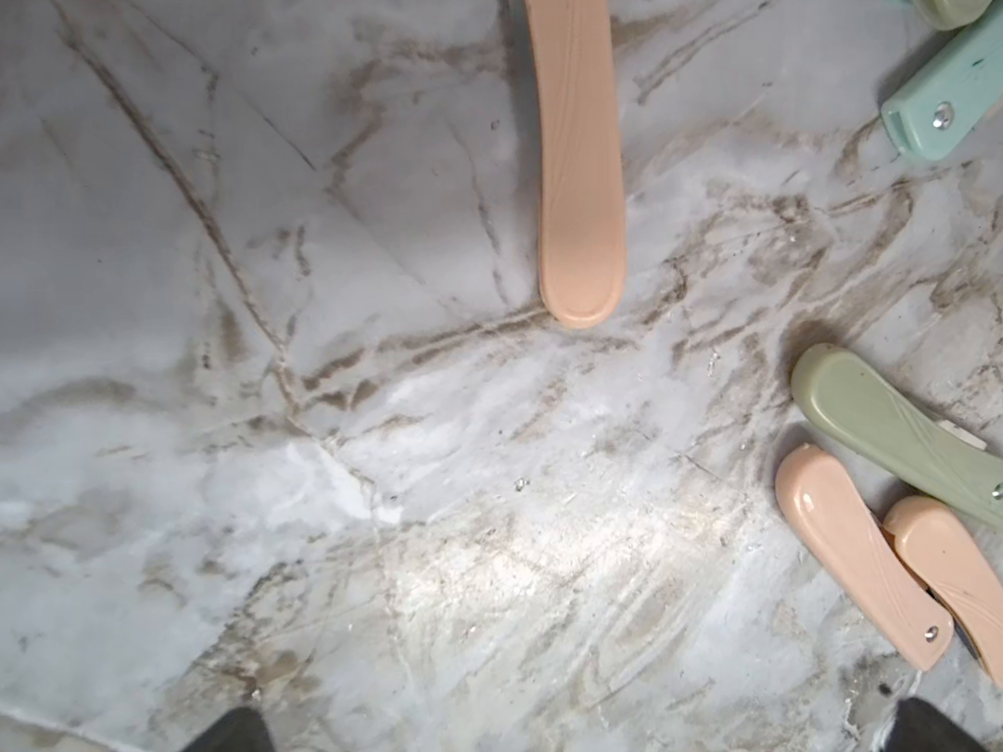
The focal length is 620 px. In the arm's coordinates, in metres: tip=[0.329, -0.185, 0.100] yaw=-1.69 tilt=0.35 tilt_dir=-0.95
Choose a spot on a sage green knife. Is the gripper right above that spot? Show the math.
Sage green knife: pixel (845, 399)
Going straight down, the gripper lands at: (499, 499)
Gap right in the image ≈ 0.101 m
Gap up in the image ≈ 0.022 m
Image right, in the arm's axes = (cos(yaw), sin(yaw)) = (cos(-1.69), sin(-1.69)) = (-0.119, -0.993)
Image up, in the arm's axes = (-sin(yaw), cos(yaw)) = (0.993, -0.119)
Move = gap right × image right + gap up × image up = 0.101 × (-0.119, -0.993) + 0.022 × (0.993, -0.119) = (0.010, -0.103) m
Target = tip + move = (0.329, -0.185) + (0.010, -0.103) = (0.339, -0.288) m
Distance to move = √(0.010² + (-0.103)²) = 0.103 m
Lined up (within 0.02 m)? 0.103 ≥ 0.02, so no
